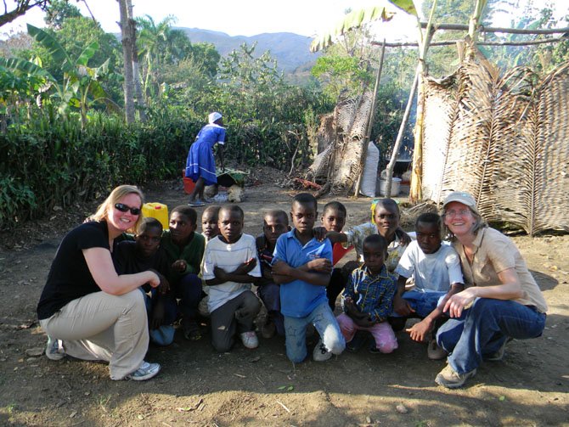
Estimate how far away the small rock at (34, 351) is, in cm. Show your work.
Edges: (25, 353), (44, 350)
Real span ≈ 13.3 cm
Span in pixels = √((44 - 25)² + (353 - 350)²) = 19 px
Focal length ≈ 460 px
Depth = focal length · real span / span in pixels = 460 · 13.3 / 19 = 322.0 cm
